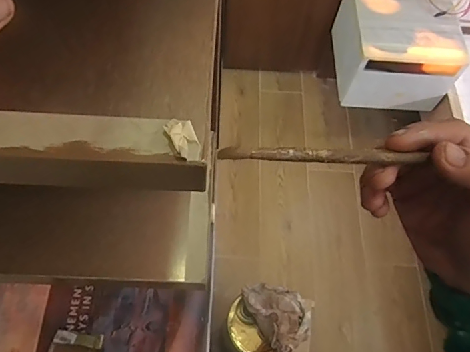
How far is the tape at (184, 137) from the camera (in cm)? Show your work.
Opposite edges: (174, 118), (194, 160)
Real size ~ 2.4 cm
Size in the image = sqrt((194 - 174)**2 + (160 - 118)**2) = 47 px
Focal length ~ 410 px
Depth = focal length * real size / size in the image = 410 * 2.4 / 47 = 20.9 cm
